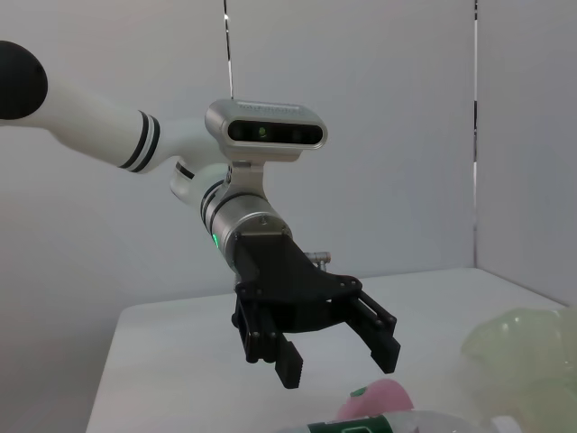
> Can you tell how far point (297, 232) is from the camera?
Around 90 centimetres.
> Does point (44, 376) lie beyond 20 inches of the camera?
Yes.
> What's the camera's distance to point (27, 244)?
Around 82 centimetres.
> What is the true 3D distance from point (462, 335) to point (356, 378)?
Around 17 centimetres.
